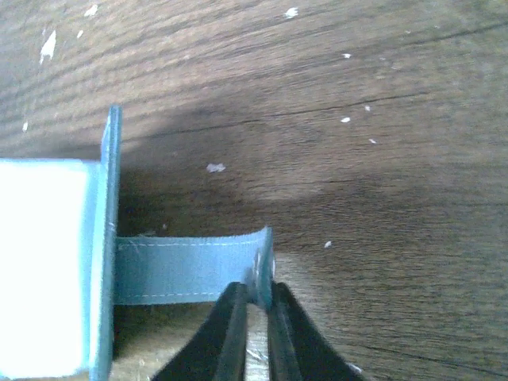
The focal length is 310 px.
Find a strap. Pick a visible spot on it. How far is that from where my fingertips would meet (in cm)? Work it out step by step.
Where the fingertips would meet: at (257, 302), depth ≈ 9.5 cm
Strap: at (159, 270), depth ≈ 13.3 cm
Ahead = object depth − fingertip depth = 13.3 − 9.5 = 3.8 cm
Right of the fingertips ≈ -4.1 cm
Down from the fingertips ≈ 0.0 cm
Straight-line distance = √(ahead² + right² + down²) = √(3.8² + (-4.1)² + 0.0²) = 5.6 cm
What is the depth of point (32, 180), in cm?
12.5
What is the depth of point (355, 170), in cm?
11.9
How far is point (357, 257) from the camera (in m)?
0.115
